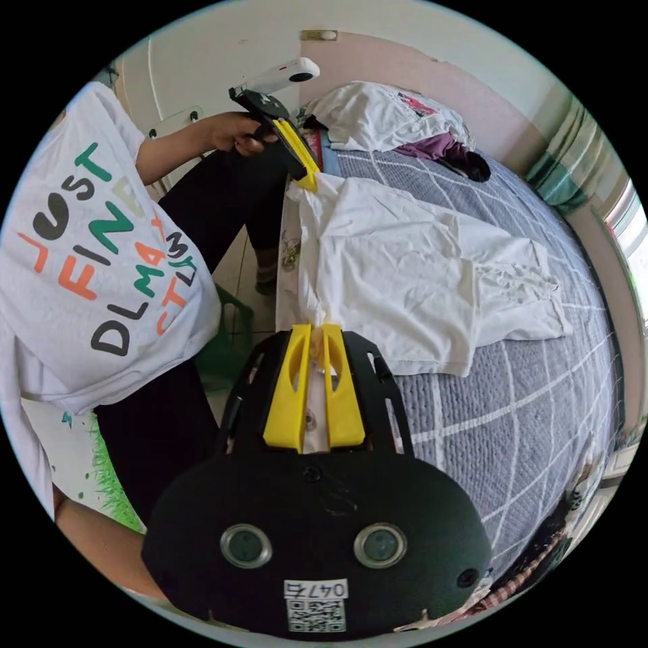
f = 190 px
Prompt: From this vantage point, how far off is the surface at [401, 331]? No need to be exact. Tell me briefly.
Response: Approximately 19 centimetres.

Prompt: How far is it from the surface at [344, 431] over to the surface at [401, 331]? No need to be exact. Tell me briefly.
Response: Straight line: 15 centimetres.

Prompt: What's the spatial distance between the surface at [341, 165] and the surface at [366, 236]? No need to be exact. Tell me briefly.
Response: About 22 centimetres apart.

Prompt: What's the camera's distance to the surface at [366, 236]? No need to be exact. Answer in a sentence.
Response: It's about 21 centimetres away.

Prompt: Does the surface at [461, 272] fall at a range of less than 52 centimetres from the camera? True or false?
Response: True.

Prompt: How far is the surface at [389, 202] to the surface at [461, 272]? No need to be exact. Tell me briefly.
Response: ~14 centimetres

